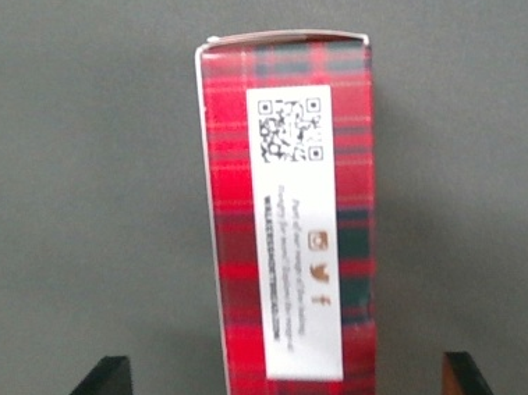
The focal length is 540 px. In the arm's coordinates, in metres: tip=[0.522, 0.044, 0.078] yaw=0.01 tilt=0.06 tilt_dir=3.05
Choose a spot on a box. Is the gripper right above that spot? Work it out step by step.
Box: at (291, 262)
Where the gripper would land: (282, 358)
Error right in the image ≈ 0.005 m
Error up in the image ≈ 0.036 m
Image right, in the arm's axes = (cos(yaw), sin(yaw)) = (cos(0.01), sin(0.01)) = (1.000, 0.010)
Image up, in the arm's axes = (-sin(yaw), cos(yaw)) = (-0.010, 1.000)
Move = error right × image right + error up × image up = 0.005 × (1.000, 0.010) + 0.036 × (-0.010, 1.000) = (0.005, 0.036) m
New position = tip + move = (0.522, 0.044) + (0.005, 0.036) = (0.527, 0.080) m
Length of the move = √(0.005² + 0.036²) = 0.036 m
Lined up (within 0.02 m)? 0.036 ≥ 0.02, so no
